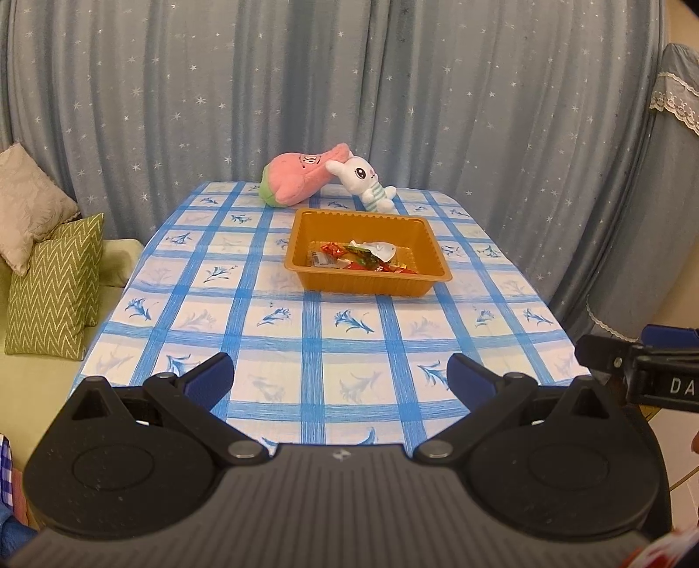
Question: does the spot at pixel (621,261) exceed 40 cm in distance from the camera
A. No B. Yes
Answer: B.

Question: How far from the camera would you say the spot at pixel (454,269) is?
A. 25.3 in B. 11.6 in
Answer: A.

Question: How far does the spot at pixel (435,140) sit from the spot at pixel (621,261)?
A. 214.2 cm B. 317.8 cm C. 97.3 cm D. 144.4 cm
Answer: C.

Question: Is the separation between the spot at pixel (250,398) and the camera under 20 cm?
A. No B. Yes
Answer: A.

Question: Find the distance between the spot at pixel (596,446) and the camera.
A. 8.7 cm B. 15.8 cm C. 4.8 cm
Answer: C.

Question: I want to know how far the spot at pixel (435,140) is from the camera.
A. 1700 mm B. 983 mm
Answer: B.

